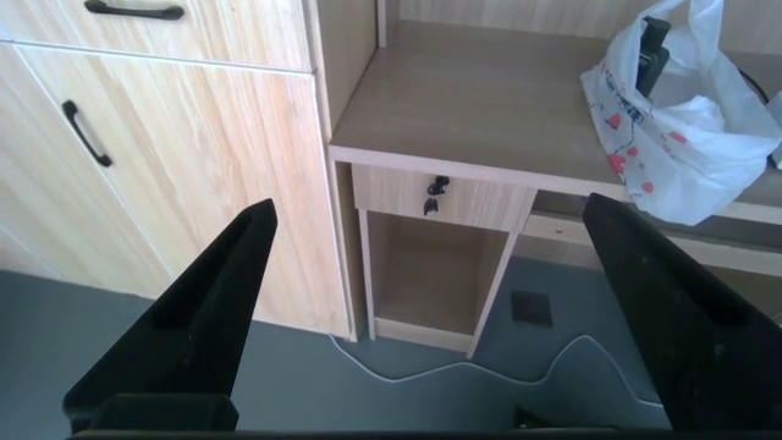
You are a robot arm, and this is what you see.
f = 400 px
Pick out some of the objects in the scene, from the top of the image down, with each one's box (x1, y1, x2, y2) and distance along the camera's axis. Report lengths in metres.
white plastic bag: [582, 0, 782, 225]; 0.466 m
light wooden cabinet: [0, 44, 172, 293]; 0.832 m
light wooden cabinet: [20, 48, 348, 335]; 0.615 m

